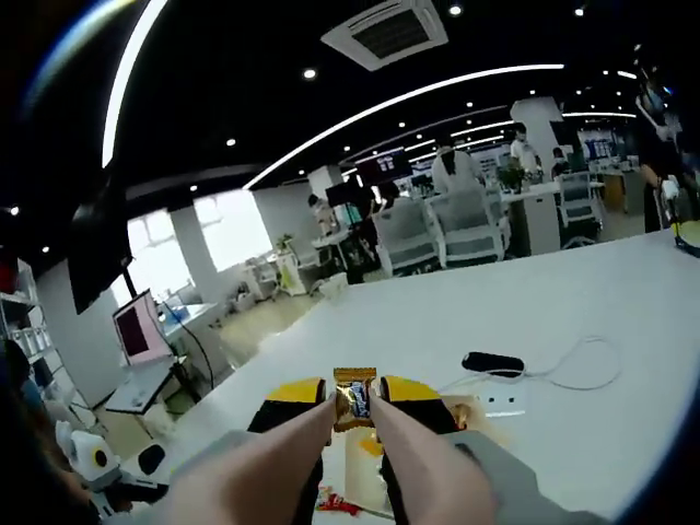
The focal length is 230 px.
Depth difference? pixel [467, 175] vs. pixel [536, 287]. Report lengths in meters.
About 1.26 metres.
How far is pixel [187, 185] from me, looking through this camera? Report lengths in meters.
About 3.21 metres.
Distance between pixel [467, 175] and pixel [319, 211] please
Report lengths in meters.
About 3.51 metres.
